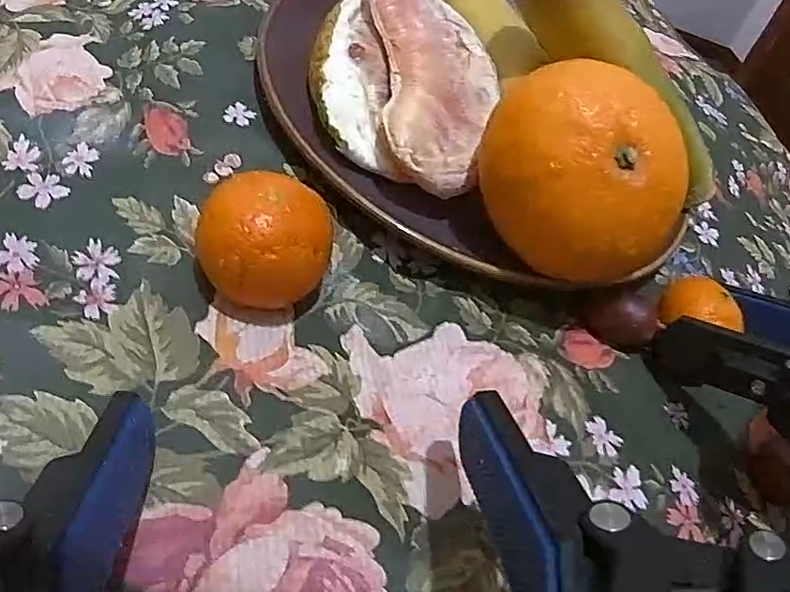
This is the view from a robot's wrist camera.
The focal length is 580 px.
1. Which direction, right or left, would the peeled pomelo segment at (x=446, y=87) need to go to end up on the other side of the small orange at (x=263, y=239) as seen by the camera?
left
2. For someone opposite the camera, to bring the large orange at (x=581, y=150) closer to the small orange at (x=263, y=239), should I say move it to your left or right?
right
3. Which sideways nudge to the peeled pomelo segment is the risky one with the large orange at (x=581, y=150) nearby, left or right from the camera's view?
right
